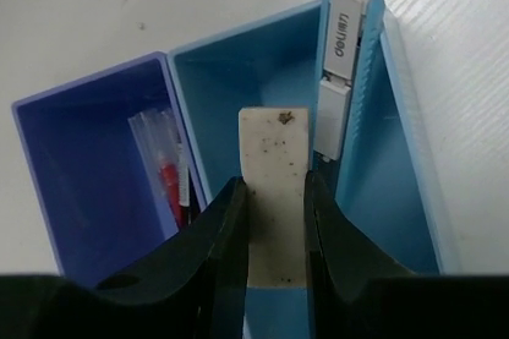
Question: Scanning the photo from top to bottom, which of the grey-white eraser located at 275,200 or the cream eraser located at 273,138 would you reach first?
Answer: The cream eraser

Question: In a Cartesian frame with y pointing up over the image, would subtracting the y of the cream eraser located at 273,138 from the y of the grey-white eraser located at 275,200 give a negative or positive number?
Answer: Negative

